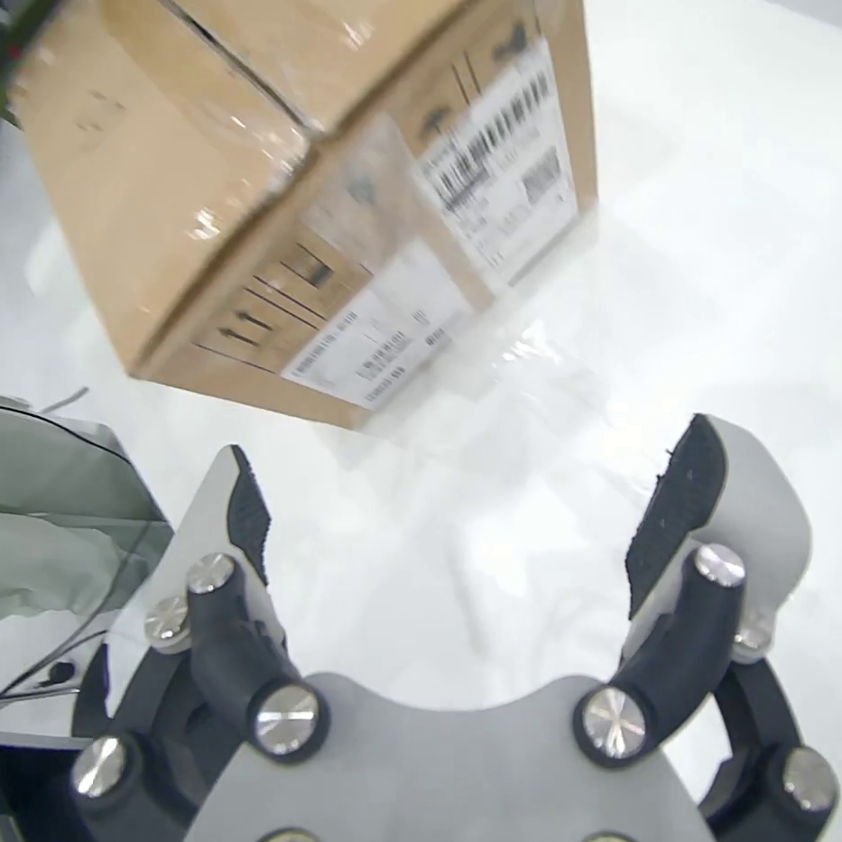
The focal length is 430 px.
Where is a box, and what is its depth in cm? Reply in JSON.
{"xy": [291, 174], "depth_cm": 15.4}
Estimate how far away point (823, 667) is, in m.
0.206
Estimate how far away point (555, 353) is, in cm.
27.7
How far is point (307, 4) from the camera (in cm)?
15.9
